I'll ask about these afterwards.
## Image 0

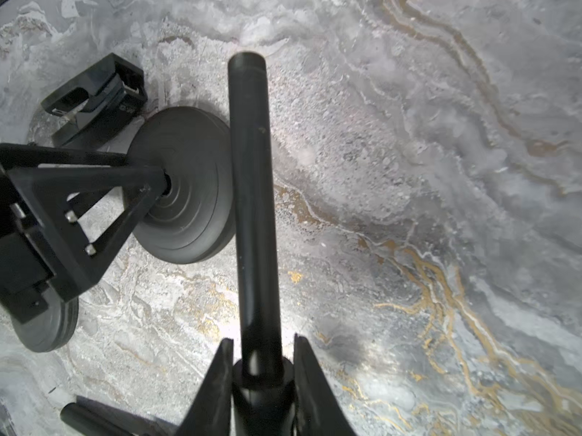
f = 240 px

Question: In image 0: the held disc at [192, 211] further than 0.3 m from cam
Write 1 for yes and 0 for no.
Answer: 0

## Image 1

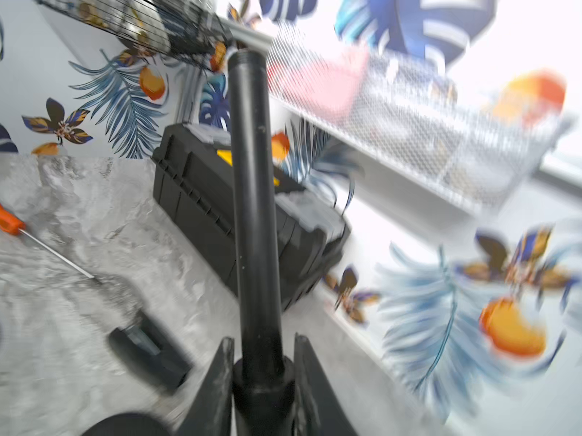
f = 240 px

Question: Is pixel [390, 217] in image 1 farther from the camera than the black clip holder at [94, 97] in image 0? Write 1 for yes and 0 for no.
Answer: 1

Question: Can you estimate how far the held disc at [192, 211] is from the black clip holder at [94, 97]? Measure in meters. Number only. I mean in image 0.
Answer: 0.131

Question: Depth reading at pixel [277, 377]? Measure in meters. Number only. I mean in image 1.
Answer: 0.080

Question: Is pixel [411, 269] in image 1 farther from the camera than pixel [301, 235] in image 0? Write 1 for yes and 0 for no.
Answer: 1

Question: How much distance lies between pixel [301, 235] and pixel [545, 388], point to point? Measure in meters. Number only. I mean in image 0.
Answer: 0.135

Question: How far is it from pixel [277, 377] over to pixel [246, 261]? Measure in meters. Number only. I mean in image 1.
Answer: 0.036

